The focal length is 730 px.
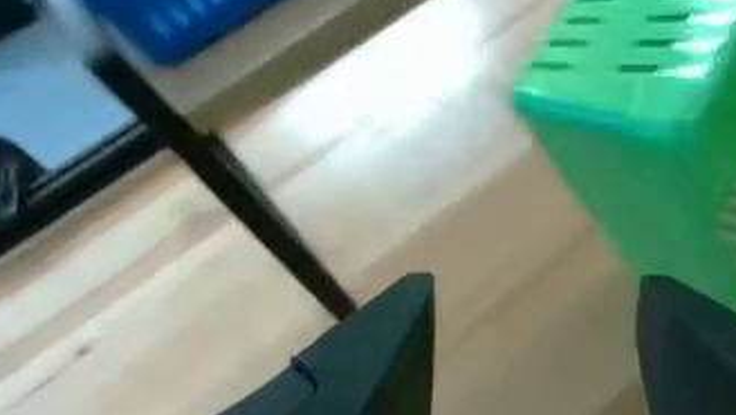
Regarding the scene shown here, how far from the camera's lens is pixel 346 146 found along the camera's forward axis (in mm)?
437

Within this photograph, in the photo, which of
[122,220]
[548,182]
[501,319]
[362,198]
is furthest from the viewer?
[122,220]

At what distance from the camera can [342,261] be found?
0.38 metres

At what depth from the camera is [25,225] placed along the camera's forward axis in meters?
0.48

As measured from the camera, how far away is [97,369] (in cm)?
40.1

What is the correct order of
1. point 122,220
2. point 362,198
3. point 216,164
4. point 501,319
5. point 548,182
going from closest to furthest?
1. point 216,164
2. point 501,319
3. point 548,182
4. point 362,198
5. point 122,220

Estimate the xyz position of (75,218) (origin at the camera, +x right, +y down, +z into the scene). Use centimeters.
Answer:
(-18.0, 0.6, 48.7)

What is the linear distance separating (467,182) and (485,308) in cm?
7.8

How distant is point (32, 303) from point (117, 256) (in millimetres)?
54

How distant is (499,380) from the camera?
1.020 ft

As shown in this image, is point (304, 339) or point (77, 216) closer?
point (304, 339)

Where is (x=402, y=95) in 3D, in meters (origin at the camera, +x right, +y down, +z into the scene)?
(0.023, -0.069, 0.446)

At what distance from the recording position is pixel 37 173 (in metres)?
0.51

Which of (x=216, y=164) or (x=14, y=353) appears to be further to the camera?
(x=14, y=353)

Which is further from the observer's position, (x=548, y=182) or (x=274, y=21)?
(x=548, y=182)

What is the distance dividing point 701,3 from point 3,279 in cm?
44.4

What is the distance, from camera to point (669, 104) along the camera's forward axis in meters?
0.13

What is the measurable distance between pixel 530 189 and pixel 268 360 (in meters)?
0.15

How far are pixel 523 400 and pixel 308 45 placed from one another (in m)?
0.17

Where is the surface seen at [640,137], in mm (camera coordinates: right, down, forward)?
(54, -14, 137)

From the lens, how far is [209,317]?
1.294 ft

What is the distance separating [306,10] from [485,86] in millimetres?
181

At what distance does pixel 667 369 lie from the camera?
0.289 feet
